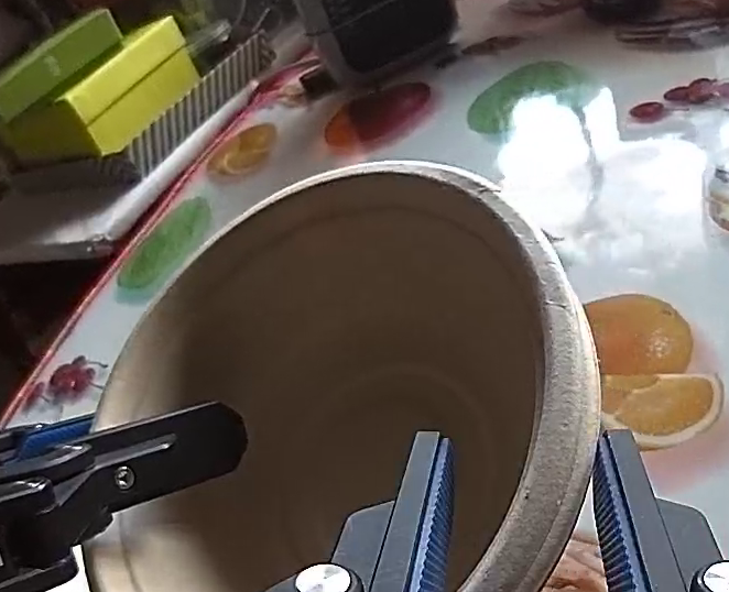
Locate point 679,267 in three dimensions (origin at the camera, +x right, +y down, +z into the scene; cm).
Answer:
(12.5, -1.1, 25.0)

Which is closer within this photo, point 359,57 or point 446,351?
point 446,351

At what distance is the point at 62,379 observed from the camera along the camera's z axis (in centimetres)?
40.9

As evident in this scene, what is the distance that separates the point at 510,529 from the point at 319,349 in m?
0.101

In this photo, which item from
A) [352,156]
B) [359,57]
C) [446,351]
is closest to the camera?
[446,351]

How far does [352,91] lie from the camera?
1.729 feet

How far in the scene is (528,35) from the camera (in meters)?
0.479

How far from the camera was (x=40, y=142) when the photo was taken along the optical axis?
2.267 feet

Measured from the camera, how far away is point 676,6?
428 mm

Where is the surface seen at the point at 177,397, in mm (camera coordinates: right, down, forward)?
(-53, 28, 184)

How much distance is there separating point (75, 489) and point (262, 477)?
73 millimetres

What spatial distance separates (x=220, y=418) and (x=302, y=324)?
0.126 ft

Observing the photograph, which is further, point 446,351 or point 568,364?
point 446,351

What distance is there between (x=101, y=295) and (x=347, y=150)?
0.669 ft

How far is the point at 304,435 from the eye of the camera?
0.191 metres

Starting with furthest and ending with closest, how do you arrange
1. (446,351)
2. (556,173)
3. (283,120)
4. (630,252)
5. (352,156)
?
(283,120)
(352,156)
(556,173)
(630,252)
(446,351)

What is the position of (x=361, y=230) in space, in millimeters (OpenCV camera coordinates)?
(-1, -17, 175)

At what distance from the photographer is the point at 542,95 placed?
400 millimetres

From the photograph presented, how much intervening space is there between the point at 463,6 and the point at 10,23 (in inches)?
29.91

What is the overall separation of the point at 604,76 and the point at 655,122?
7.4cm

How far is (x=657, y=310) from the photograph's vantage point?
24.1cm

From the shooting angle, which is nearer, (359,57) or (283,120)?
(359,57)

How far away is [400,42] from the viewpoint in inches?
19.64
